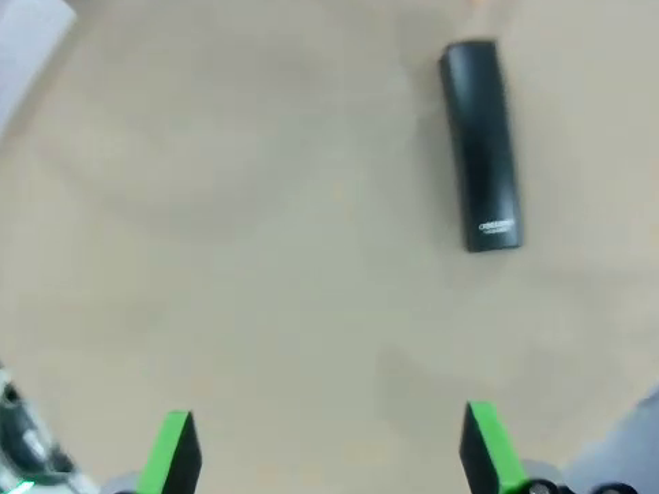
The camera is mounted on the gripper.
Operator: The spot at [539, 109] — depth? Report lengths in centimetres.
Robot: 27.8
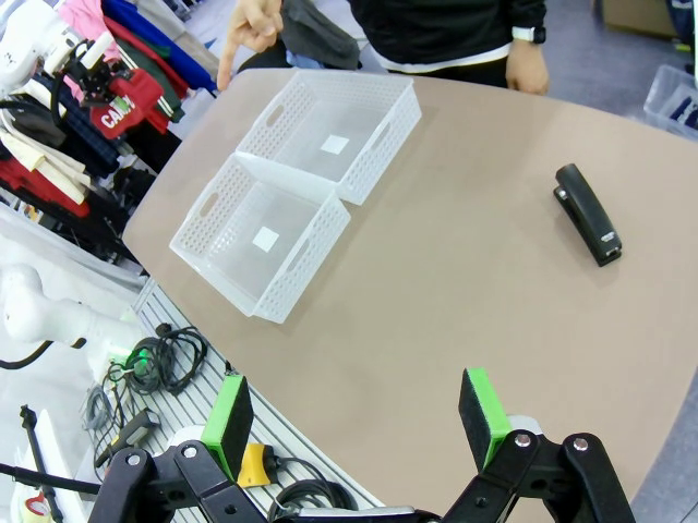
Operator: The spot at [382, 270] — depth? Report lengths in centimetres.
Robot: 53.3
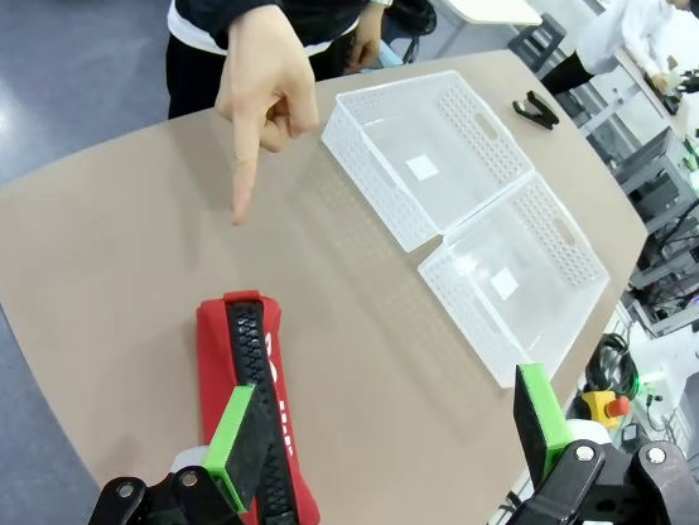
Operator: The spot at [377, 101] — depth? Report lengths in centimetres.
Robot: 60.6
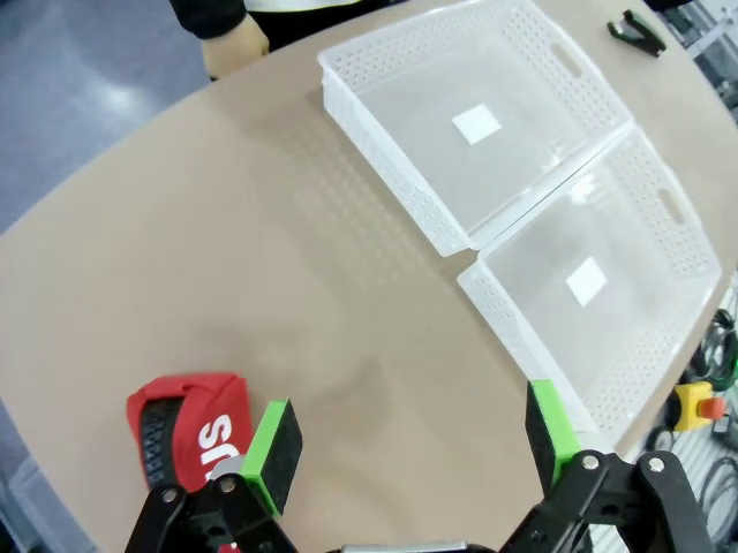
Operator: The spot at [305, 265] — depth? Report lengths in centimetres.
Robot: 36.2
